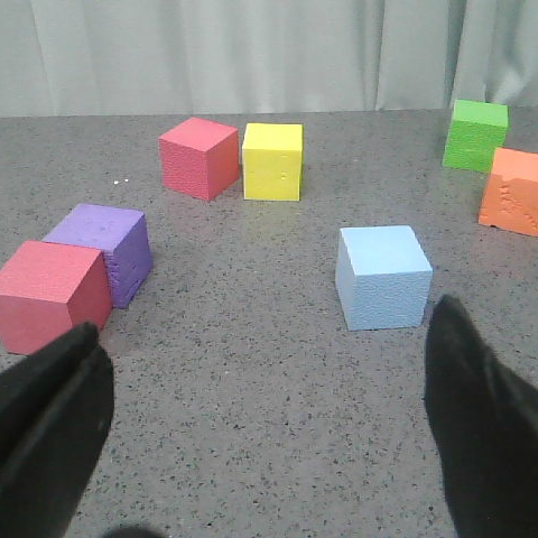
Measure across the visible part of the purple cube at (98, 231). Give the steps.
Physical size: about 8.3 cm
Edges: (73, 208), (146, 276)
Size in pixels = sqrt((146 - 73)^2 + (276 - 208)^2) = 100 px
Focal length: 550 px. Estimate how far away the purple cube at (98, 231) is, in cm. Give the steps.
Depth = focal length * physical size / size in pixels = 550 * 8.3 / 100 = 45.6 cm
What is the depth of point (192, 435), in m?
0.360
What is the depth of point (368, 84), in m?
0.770
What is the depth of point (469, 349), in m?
0.097
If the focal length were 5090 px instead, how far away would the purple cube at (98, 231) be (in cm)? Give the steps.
Depth = focal length * physical size / size in pixels = 5090 * 8.3 / 100 = 422.5 cm
